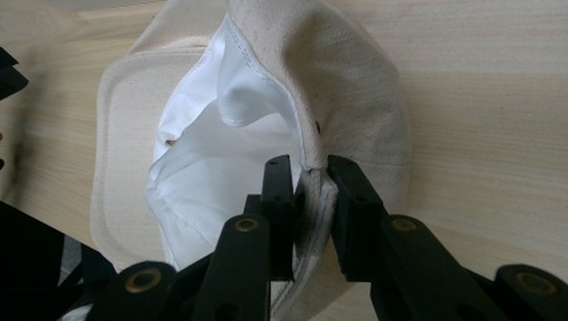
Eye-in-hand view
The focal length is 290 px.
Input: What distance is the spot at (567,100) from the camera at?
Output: 13.0cm
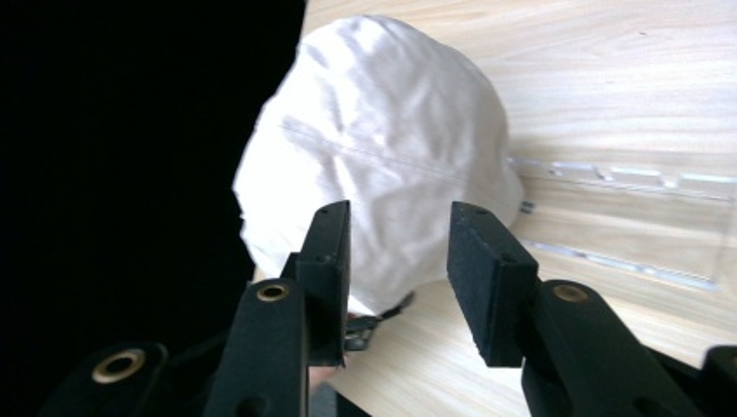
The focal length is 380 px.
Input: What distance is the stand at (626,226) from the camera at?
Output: 30.6cm
